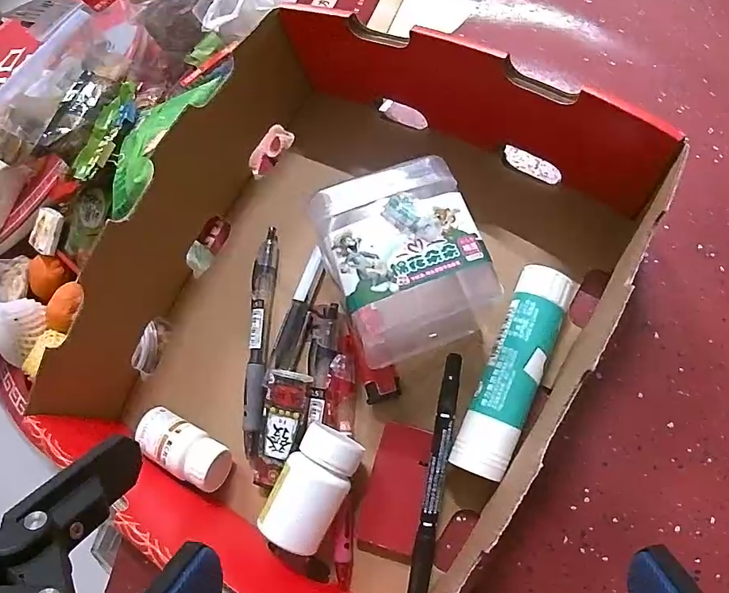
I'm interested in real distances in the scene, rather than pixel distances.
Length of the straight line joining the spot at x=258, y=306 and the spot at x=333, y=299?
Answer:
0.046 m
In this picture, how far from the camera is the spot at x=631, y=548?
Answer:
0.207 m
Which is farther away in this picture, the spot at x=163, y=536 or the spot at x=258, y=306?
Answer:
the spot at x=258, y=306
how much deeper in the frame is the spot at x=3, y=315 than the spot at x=333, y=299
Answer:
0.189 m
Please report the distance between the lens and the spot at x=510, y=425.
Answer:
0.217 m
Estimate the distance from the camera to the spot at x=201, y=189.
Answer:
0.294 m
how far the spot at x=631, y=548 from the spot at x=510, y=425
Answer:
0.102 m
Could you tell me how far apart the spot at x=163, y=536 and the spot at x=3, y=315 really are?
Answer:
0.451 m
